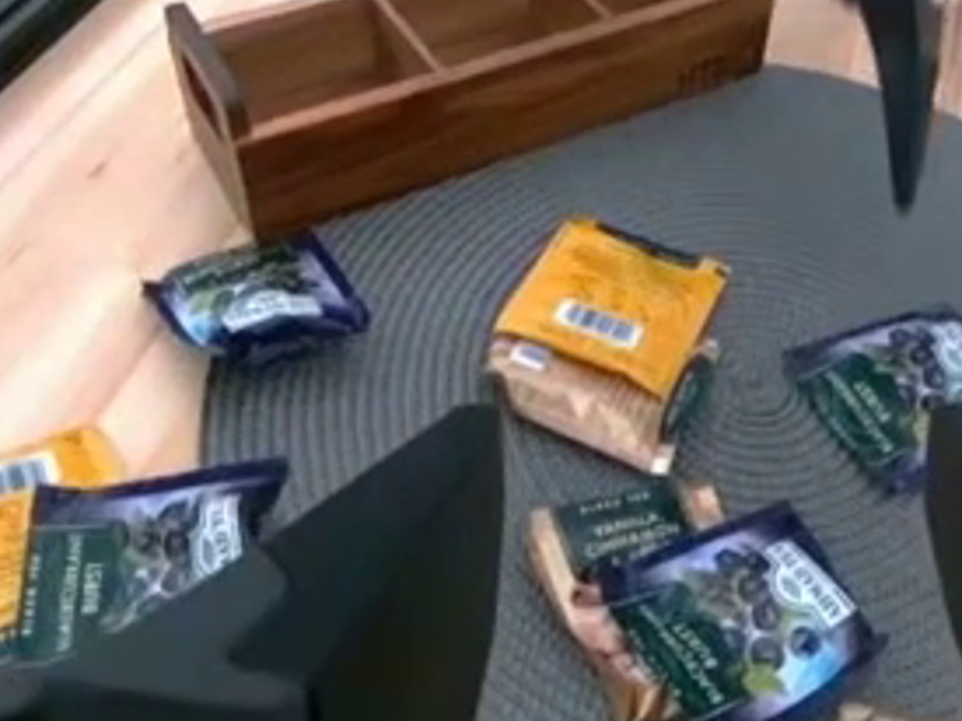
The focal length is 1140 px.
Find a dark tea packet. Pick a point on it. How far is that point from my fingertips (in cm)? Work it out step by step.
Where the fingertips would meet: at (722, 464), depth ≈ 11.0 cm
Dark tea packet: at (253, 302), depth ≈ 38.0 cm
Ahead = object depth − fingertip depth = 38.0 − 11.0 = 27.0 cm
Right of the fingertips ≈ -13.2 cm
Down from the fingertips ≈ -0.7 cm
Straight-line distance = √(ahead² + right² + down²) = √(27.0² + (-13.2)² + (-0.7)²) = 30.1 cm
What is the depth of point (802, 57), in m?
0.54
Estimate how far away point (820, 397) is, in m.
0.40
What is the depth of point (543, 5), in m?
0.50
